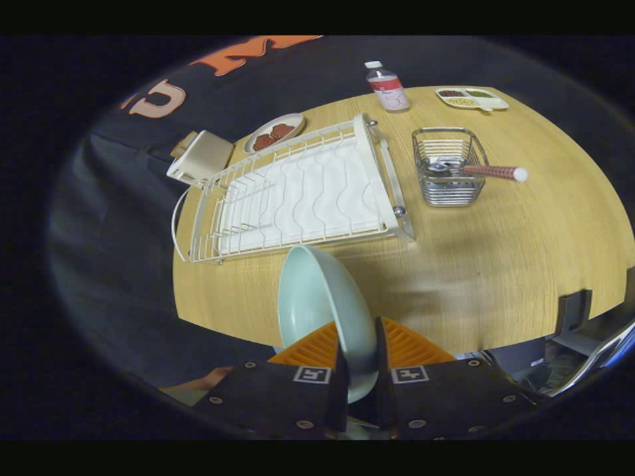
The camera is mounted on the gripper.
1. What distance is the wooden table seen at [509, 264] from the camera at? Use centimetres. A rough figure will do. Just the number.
18
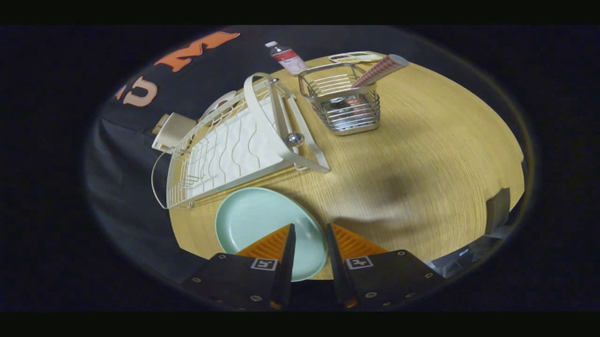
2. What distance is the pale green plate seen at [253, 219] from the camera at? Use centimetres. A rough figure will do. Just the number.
21
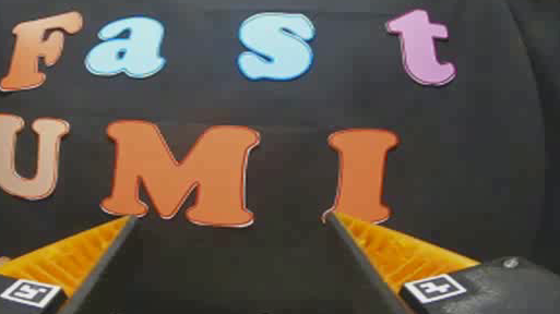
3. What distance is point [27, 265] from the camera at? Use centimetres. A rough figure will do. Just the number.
9
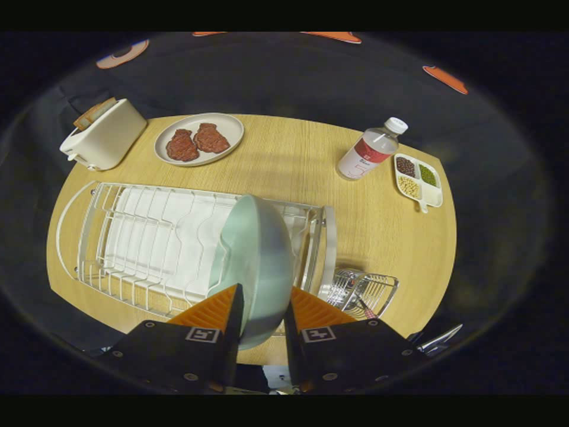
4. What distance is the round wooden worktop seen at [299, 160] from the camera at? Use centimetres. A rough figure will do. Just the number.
37
